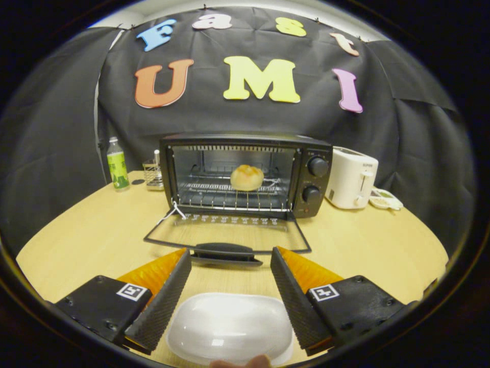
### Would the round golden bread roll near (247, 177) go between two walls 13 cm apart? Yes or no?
yes

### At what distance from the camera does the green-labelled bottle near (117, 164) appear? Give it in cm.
44.0 cm

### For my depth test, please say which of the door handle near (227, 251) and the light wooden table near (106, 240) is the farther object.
the light wooden table

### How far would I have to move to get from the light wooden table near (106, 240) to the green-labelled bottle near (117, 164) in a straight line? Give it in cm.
29.4 cm

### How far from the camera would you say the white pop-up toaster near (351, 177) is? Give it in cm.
33.9 cm

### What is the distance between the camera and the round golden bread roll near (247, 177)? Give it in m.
0.320 m

